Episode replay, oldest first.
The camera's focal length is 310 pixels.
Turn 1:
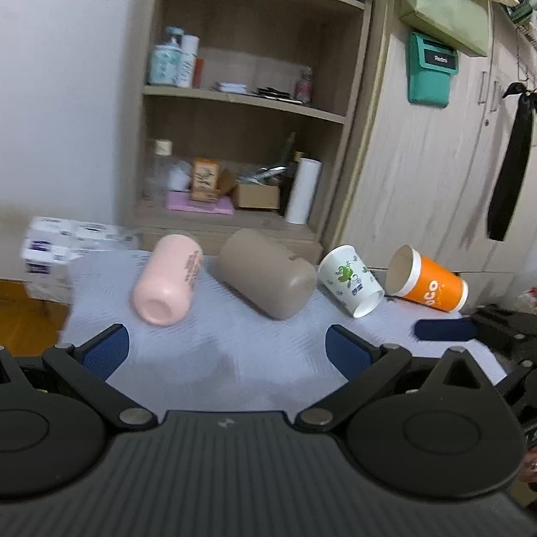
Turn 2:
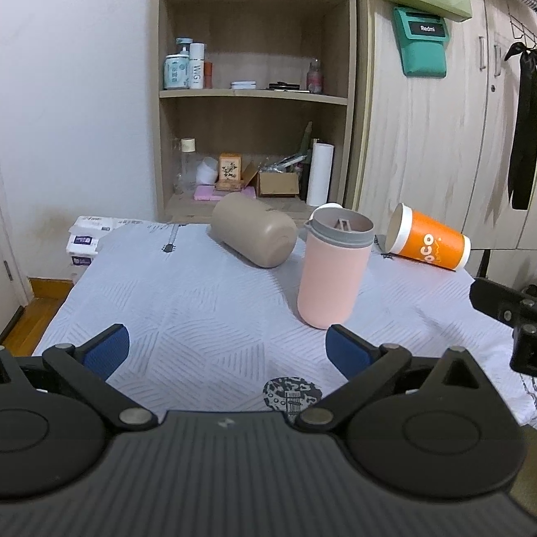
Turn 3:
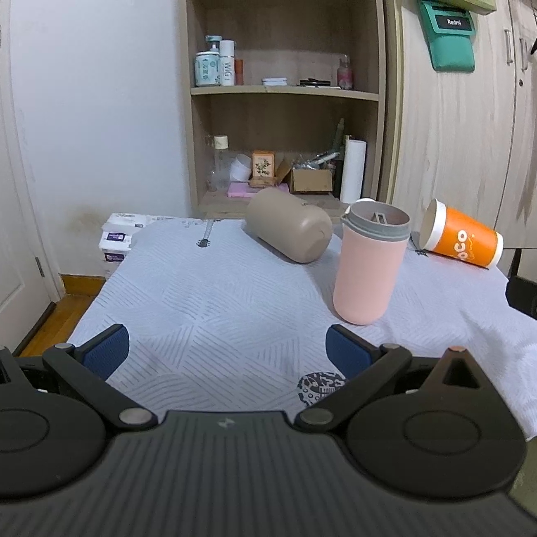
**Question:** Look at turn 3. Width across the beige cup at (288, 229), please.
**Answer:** 2.9 inches.

